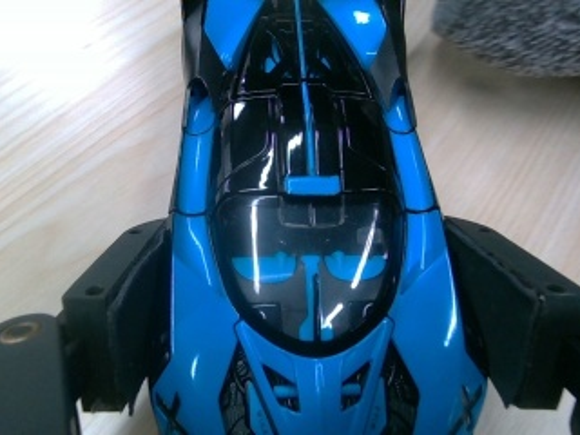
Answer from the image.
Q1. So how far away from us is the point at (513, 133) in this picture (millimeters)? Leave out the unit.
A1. 138

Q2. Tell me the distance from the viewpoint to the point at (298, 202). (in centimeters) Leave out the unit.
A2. 7.8

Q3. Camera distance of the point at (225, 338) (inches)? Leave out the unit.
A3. 2.8

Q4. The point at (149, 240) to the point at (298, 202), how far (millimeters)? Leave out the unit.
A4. 31

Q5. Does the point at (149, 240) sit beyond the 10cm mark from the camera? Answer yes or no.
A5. no

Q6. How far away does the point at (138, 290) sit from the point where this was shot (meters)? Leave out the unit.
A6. 0.069

